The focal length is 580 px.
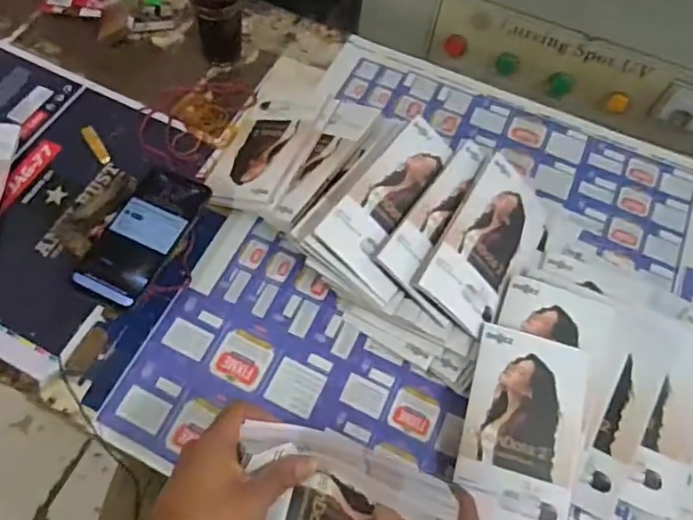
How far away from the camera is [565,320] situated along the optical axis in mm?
581

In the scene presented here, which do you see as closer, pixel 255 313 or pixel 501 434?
pixel 501 434

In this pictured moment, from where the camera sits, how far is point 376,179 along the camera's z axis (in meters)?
0.579

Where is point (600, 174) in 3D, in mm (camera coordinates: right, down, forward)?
(310, -105, 729)

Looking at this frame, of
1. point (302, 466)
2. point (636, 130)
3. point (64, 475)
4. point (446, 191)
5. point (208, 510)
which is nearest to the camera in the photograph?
point (208, 510)

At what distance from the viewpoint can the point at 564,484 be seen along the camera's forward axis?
0.540 m

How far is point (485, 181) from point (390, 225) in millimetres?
112

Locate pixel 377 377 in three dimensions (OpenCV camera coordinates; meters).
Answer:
(0.030, 0.118, 0.593)

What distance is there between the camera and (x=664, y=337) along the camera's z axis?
0.597 m

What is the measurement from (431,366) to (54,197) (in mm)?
462

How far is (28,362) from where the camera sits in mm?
568

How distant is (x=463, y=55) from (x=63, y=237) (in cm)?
58.0

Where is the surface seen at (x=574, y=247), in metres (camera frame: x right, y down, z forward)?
(0.255, -0.014, 0.669)

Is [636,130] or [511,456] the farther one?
[636,130]

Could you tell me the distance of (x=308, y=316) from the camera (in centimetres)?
61.5

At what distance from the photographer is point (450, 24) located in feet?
2.601

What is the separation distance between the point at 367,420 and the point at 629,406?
241 millimetres

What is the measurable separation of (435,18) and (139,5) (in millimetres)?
409

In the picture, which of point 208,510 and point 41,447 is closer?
point 208,510

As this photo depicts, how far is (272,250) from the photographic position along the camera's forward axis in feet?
2.111

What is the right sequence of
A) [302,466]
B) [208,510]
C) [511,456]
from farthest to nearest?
[511,456] > [302,466] > [208,510]

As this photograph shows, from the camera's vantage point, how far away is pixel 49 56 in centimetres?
74.3

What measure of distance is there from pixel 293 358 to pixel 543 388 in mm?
241
